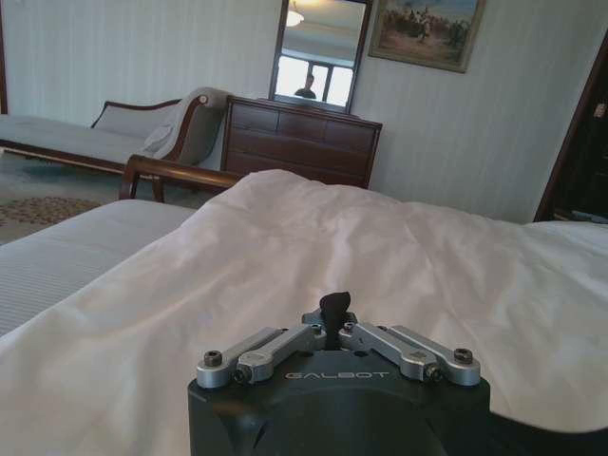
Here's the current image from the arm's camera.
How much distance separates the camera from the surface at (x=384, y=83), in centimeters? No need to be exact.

approximately 310 cm

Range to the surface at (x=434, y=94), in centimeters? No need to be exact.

approximately 310 cm

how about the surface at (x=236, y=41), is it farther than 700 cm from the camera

no

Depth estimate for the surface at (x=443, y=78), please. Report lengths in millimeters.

approximately 3060 mm

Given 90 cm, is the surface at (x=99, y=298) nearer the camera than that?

yes

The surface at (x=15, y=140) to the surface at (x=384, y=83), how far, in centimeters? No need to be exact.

approximately 283 cm

